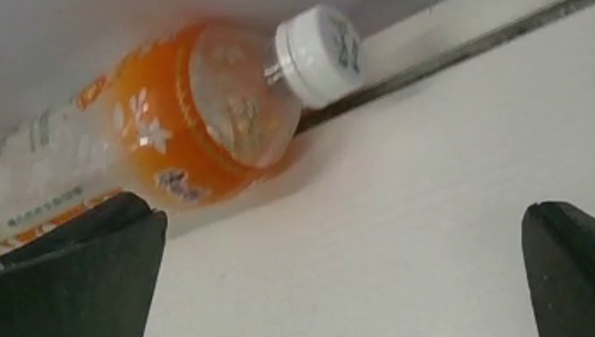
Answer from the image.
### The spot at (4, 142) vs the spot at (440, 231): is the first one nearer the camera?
No.

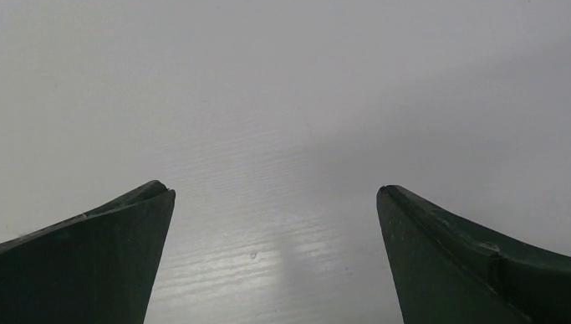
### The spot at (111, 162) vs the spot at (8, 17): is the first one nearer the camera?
Yes.

